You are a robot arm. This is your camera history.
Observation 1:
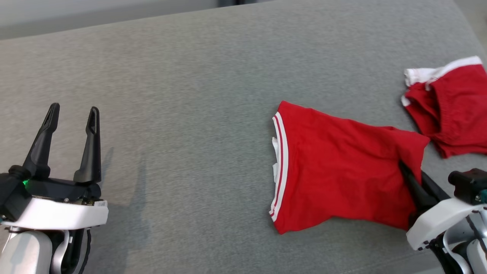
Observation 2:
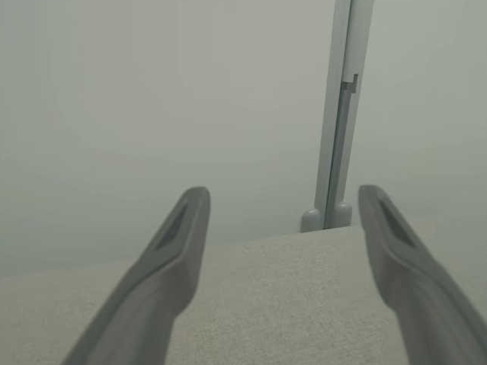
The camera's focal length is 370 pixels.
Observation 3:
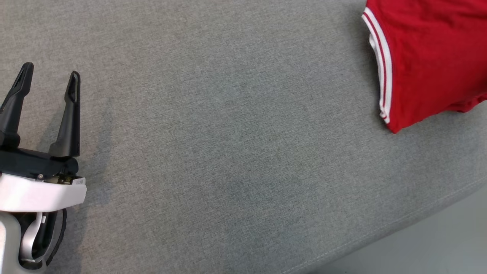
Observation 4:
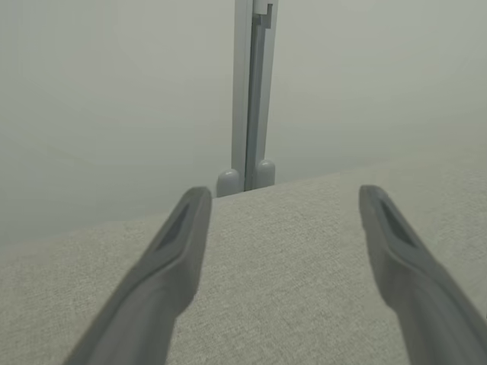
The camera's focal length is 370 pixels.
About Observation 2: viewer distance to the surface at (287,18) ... 57.7 centimeters
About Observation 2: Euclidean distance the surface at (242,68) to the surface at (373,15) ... 25.0 centimeters
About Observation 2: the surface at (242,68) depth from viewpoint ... 59.2 centimeters
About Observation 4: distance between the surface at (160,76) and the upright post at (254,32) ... 16.1 centimeters
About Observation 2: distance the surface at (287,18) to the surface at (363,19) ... 14.2 centimeters
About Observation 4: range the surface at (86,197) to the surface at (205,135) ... 19.0 centimeters
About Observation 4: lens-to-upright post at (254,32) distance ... 56.7 centimeters
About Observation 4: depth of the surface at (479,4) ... 72.8 centimeters
